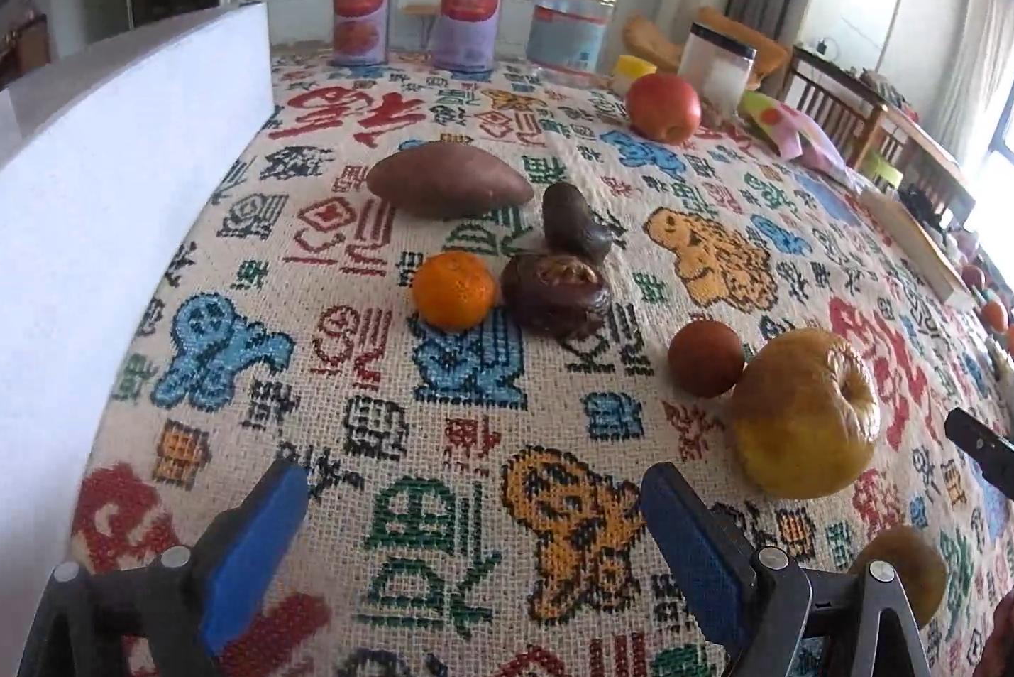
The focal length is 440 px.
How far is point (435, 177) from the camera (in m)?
0.194
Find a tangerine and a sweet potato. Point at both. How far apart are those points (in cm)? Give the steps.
Tangerine: at (454, 289), depth ≈ 15.7 cm
Sweet potato: at (449, 180), depth ≈ 19.6 cm
Offset across the image ≈ 5.7 cm
Depth offset = 19.6 - 15.7 = 3.9 cm
Straight-line distance = √(offset across the image² + depth offset²) = √(5.7² + 3.9²) = 6.9 cm
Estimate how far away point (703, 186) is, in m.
0.294
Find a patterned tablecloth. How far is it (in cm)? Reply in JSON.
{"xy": [449, 442], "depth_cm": 14.1}
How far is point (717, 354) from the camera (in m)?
0.147
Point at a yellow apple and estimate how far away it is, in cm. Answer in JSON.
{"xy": [807, 413], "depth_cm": 10.7}
